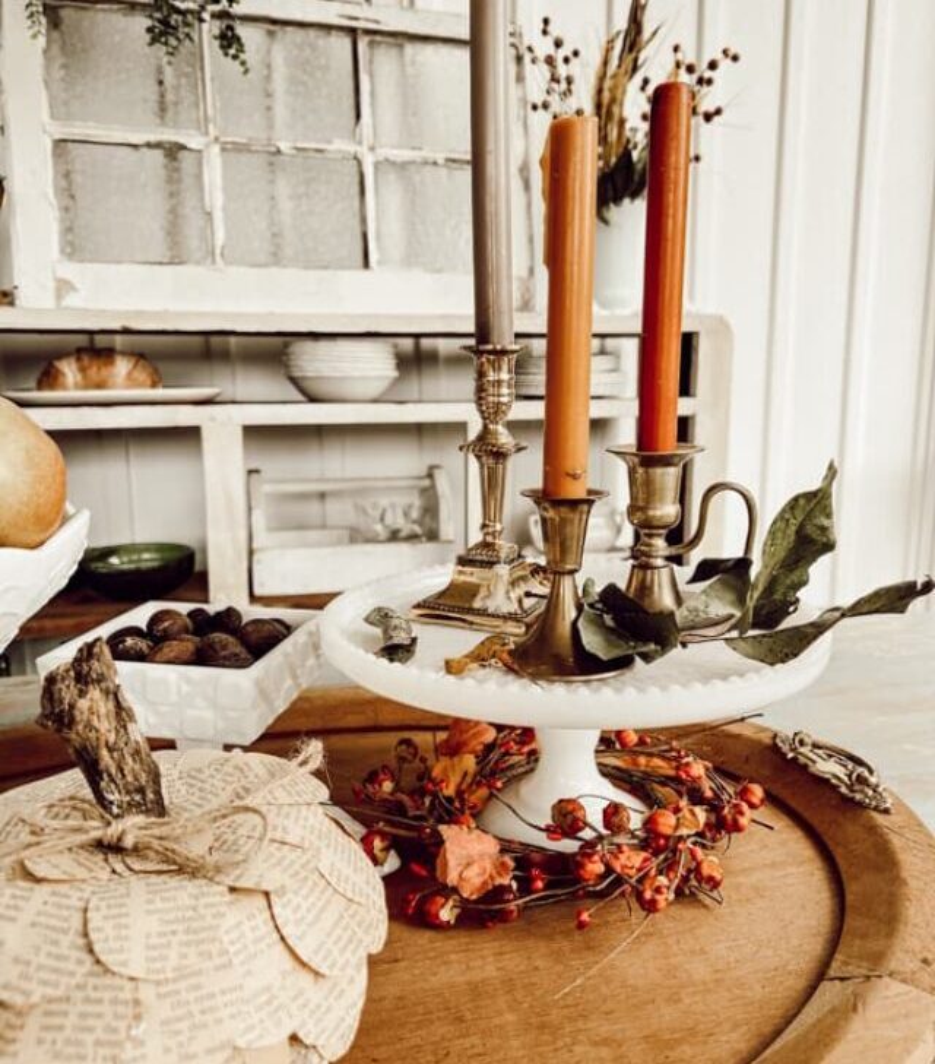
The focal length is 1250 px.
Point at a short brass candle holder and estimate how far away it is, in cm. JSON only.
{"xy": [563, 595], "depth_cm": 70.1}
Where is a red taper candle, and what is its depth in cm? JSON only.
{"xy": [663, 263], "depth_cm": 68.0}
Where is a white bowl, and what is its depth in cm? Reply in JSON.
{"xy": [209, 687], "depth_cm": 75.2}
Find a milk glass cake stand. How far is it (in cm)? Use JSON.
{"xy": [552, 703], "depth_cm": 63.1}
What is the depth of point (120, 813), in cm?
54.5
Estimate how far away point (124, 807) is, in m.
0.546
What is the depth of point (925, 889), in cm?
65.4
